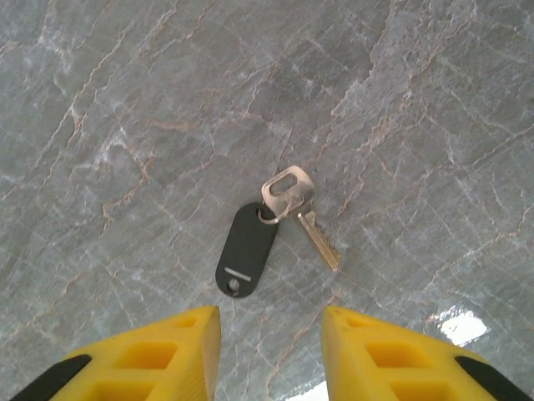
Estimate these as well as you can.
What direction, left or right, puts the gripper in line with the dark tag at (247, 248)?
Left

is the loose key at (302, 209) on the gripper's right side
Yes

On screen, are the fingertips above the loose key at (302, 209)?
No

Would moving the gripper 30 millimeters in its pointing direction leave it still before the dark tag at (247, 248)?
Yes

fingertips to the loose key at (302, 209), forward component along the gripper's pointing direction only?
About 3 inches

